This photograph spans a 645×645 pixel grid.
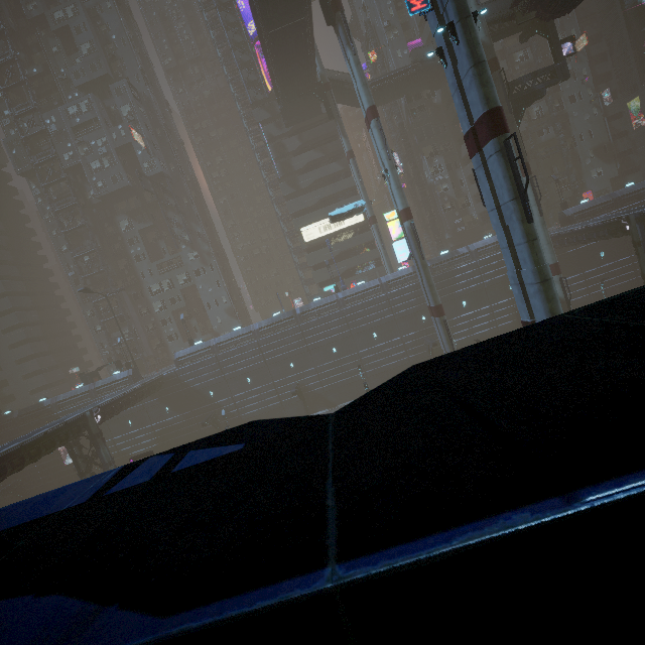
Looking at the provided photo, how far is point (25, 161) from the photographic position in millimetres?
54094

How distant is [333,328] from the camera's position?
42312 millimetres

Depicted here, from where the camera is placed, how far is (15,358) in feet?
193

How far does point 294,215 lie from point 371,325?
2422 centimetres

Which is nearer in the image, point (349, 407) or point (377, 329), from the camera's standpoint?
point (349, 407)

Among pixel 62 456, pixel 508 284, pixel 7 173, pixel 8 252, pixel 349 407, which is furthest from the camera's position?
pixel 7 173

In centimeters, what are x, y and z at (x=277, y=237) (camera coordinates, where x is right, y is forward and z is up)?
(-1093, 7856, 2075)

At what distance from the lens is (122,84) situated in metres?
50.8

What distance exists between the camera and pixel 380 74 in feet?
168

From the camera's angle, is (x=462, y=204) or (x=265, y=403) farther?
(x=462, y=204)

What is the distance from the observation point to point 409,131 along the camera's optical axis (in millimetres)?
51656

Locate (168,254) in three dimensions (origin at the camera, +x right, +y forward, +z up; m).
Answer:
(-27.51, 57.72, 12.18)

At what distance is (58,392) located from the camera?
60.8 m

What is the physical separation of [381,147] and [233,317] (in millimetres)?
38571

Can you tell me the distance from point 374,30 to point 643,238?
4890cm

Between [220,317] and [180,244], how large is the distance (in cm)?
1436

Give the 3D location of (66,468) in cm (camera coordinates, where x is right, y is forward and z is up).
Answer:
(-3611, 4541, -2050)

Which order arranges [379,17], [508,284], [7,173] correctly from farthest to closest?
[7,173] → [379,17] → [508,284]

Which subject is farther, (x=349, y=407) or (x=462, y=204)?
(x=462, y=204)

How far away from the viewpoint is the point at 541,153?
2072 inches

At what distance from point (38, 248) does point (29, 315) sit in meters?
16.8

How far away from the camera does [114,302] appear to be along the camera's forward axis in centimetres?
5594

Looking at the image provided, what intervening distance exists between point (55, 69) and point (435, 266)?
69764mm
